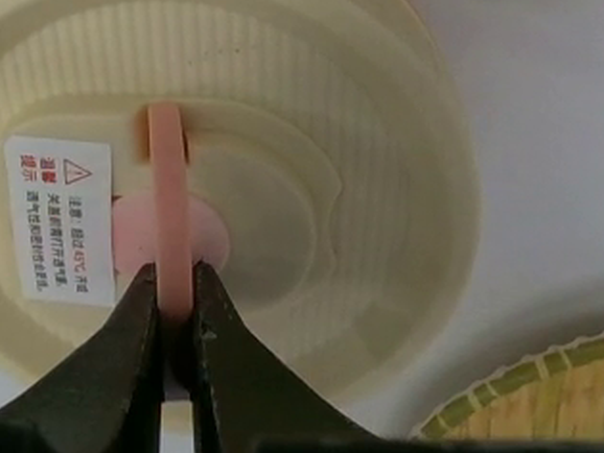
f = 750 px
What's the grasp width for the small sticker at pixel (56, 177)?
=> The small sticker at pixel (56, 177) has a width of 2.0 cm.
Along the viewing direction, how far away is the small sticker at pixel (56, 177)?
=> The small sticker at pixel (56, 177) sits 14.0 cm from the camera.
